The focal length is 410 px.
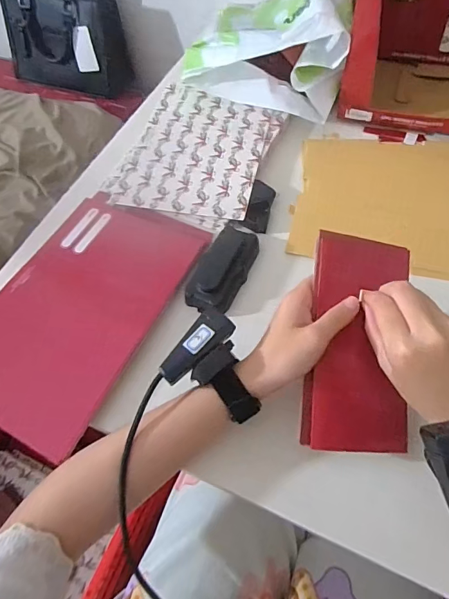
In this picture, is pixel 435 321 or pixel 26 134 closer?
pixel 435 321

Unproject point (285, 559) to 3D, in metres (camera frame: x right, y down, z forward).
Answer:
(0.063, 0.266, 0.441)

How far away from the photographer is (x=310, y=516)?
35.9 cm

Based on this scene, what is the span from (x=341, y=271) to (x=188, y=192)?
239mm

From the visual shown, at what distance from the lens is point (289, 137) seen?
1.838ft

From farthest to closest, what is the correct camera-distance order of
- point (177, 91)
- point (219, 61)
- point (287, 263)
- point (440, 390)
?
point (177, 91)
point (219, 61)
point (287, 263)
point (440, 390)

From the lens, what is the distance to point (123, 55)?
861 millimetres

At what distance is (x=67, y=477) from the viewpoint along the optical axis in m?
0.335

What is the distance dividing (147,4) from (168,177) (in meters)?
0.547

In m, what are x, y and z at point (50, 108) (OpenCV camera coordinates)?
(-0.354, -0.393, 0.796)

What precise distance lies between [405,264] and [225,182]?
0.247 metres

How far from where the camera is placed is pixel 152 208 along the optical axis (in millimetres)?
504

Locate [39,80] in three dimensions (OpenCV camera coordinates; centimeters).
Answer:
(-43.0, -51.3, 90.4)

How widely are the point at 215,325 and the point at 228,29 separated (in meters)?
0.515

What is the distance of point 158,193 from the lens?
511mm

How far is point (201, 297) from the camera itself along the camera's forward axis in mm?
434

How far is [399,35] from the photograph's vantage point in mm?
615

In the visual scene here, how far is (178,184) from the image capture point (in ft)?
1.693

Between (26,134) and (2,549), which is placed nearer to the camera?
(2,549)

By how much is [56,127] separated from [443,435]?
0.816 m

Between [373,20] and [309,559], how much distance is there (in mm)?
608

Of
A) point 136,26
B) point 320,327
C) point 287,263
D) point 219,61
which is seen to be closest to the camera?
point 320,327

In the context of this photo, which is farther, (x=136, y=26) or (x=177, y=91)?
(x=136, y=26)
